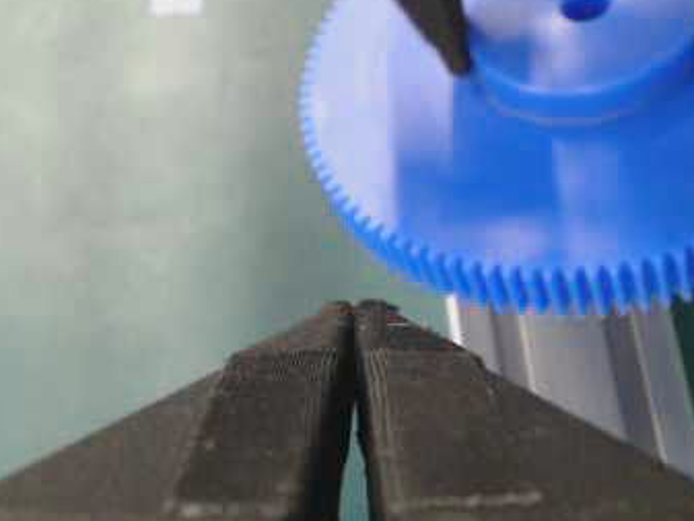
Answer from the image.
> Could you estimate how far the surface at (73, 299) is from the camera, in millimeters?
418 millimeters.
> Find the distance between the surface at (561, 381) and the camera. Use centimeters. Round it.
37 centimeters.
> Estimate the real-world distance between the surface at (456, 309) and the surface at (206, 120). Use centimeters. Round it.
12 centimeters.
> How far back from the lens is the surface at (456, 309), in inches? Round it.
15 inches.
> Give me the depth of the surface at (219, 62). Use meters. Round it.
0.46 meters.
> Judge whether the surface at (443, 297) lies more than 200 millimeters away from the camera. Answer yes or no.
Yes.
